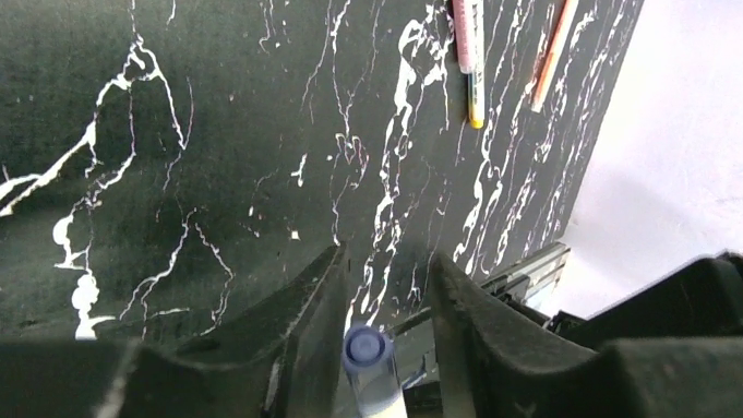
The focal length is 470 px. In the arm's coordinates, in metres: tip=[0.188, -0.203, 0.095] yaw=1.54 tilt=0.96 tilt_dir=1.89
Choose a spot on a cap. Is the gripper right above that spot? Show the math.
Cap: pixel (367, 350)
Spot straight below the gripper: (222, 178)
Gap right in the image ≈ -0.032 m (measured in the arm's xy plane; from this camera angle, the point appears right of the landing spot)
Gap up in the image ≈ 0.003 m
Image right, in the arm's axes = (cos(yaw), sin(yaw)) = (cos(1.54), sin(1.54)) = (0.031, 1.000)
Image up, in the arm's axes = (-sin(yaw), cos(yaw)) = (-1.000, 0.031)
Move = gap right × image right + gap up × image up = -0.032 × (0.031, 1.000) + 0.003 × (-1.000, 0.031) = (-0.004, -0.032) m
Target = tip + move = (0.188, -0.203) + (-0.004, -0.032) = (0.184, -0.235) m
Length of the move = √((-0.004)² + (-0.032)²) = 0.032 m
Lined up (within 0.02 m)? 0.032 ≥ 0.02, so no
